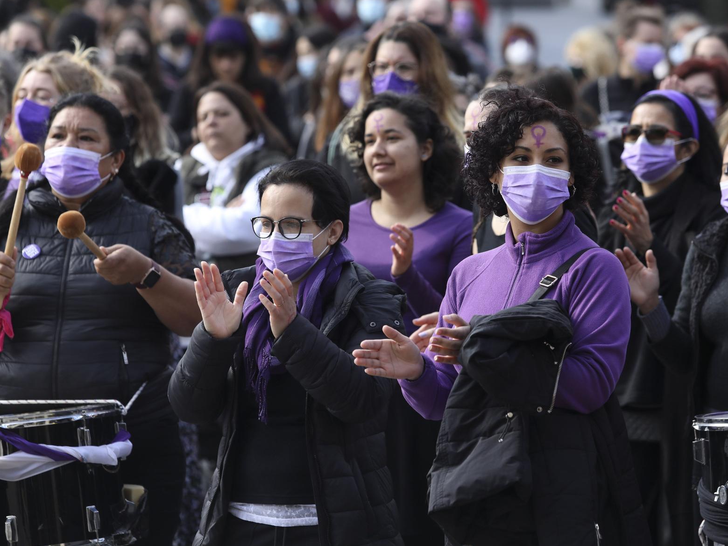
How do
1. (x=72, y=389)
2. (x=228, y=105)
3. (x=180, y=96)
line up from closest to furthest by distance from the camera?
(x=72, y=389), (x=228, y=105), (x=180, y=96)

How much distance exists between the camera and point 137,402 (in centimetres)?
1005

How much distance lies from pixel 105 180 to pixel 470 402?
10.5 feet

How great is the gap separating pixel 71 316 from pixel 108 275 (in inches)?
17.2

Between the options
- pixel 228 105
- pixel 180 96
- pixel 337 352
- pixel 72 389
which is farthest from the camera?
pixel 180 96

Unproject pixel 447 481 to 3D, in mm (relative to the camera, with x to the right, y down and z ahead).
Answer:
(248, 623, 7510)

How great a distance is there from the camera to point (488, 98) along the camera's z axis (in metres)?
8.70

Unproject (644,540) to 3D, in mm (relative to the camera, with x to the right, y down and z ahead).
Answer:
(851, 812, 7646)

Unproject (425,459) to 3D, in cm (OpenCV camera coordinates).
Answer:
(27, 81, 1099)

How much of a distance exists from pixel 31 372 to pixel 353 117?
9.41 feet

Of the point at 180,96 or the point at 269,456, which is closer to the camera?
the point at 269,456

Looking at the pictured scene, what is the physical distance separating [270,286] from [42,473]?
1.69 m

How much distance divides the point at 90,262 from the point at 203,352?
1.97m

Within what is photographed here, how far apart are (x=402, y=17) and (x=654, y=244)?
19.3ft

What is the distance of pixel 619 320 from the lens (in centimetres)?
762

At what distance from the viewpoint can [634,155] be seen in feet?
38.8

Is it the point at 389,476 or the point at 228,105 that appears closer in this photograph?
the point at 389,476

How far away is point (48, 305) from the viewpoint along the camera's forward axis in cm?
986

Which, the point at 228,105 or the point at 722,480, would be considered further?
the point at 228,105

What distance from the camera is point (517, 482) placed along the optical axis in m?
7.23

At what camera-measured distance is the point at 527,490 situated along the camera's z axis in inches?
285

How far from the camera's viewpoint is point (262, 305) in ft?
28.1

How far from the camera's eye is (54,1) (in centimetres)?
4615
